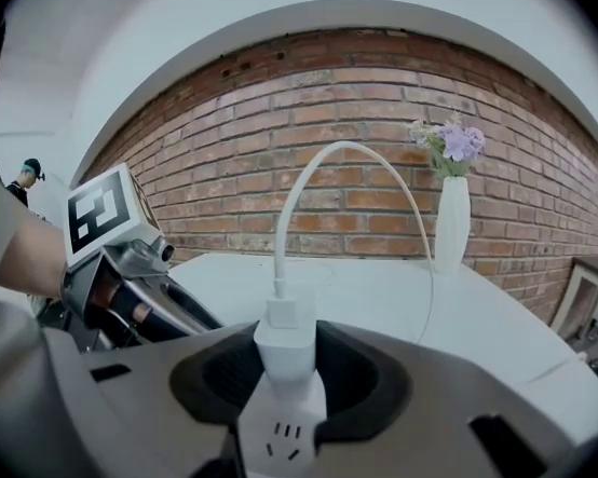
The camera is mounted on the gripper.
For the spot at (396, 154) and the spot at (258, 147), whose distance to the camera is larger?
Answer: The spot at (258, 147), it's more distant.
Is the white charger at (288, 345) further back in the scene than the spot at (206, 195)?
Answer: nope
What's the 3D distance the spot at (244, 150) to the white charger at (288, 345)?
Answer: About 20.1 inches.
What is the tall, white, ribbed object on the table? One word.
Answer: Vase
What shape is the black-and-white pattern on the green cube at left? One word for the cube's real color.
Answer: White
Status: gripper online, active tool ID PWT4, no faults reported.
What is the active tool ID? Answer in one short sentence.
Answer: The active tool ID is PWT4.
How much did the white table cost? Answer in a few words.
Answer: Can't tell from the photo.
